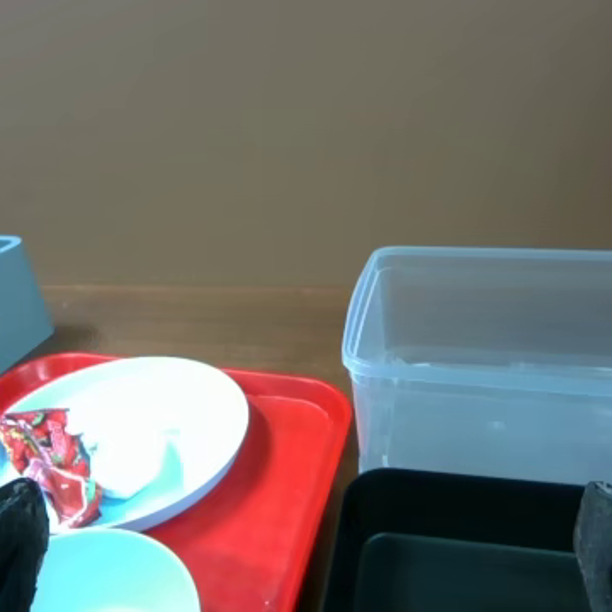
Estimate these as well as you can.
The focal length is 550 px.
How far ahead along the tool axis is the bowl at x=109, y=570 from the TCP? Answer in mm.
113 millimetres
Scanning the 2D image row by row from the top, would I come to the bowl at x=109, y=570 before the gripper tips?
No
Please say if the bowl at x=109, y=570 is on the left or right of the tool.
Left
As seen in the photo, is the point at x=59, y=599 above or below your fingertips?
Below
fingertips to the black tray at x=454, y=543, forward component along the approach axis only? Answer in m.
0.153 metres
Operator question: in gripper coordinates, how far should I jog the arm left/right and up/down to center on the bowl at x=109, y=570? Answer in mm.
Left: 97 millimetres, then down: 153 millimetres
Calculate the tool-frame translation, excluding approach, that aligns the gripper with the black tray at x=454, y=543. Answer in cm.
Right: 7.9 centimetres, then down: 17.7 centimetres
